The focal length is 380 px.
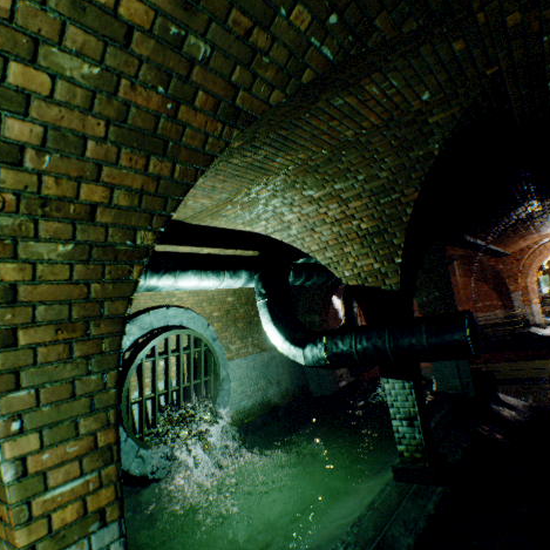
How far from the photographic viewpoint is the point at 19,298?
5.09ft

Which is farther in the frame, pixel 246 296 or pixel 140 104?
pixel 246 296

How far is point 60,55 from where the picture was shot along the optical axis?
1416 mm

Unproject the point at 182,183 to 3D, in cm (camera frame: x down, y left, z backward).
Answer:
(-49, 51, -207)

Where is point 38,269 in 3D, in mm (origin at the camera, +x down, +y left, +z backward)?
(-22, 1029, -1599)

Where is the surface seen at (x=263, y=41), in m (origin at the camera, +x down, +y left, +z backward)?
(-1.16, 0.06, -1.96)

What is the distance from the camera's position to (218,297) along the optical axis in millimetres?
9076

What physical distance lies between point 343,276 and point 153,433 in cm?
494

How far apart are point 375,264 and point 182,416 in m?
5.18

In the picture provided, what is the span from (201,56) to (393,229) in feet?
12.5

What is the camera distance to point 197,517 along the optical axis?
6.10 m

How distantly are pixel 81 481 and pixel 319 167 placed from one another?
3.82 m

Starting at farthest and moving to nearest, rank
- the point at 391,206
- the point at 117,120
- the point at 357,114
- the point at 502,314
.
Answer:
1. the point at 502,314
2. the point at 391,206
3. the point at 357,114
4. the point at 117,120

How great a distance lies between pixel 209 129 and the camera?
2.05 m

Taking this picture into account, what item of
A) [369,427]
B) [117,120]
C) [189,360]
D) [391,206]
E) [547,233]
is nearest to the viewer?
[117,120]

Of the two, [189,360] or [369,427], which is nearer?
[189,360]

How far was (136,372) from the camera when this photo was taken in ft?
24.2

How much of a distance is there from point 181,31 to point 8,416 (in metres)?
1.79

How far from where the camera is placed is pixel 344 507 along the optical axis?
18.0 ft

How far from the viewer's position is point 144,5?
1.52 meters

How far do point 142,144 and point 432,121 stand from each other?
10.1 feet

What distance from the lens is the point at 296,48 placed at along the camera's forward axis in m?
2.11

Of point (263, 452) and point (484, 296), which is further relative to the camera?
point (484, 296)
